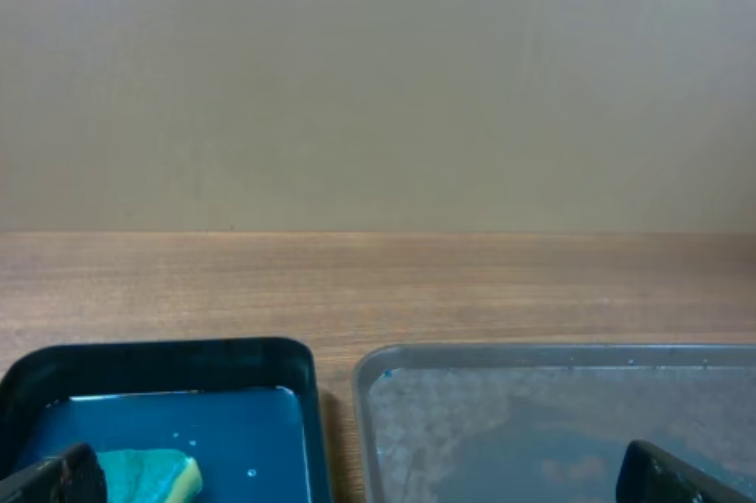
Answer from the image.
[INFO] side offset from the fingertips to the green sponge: Left by 0.10 metres.
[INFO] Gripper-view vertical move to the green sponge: Down.
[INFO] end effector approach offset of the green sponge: 0.12 metres.
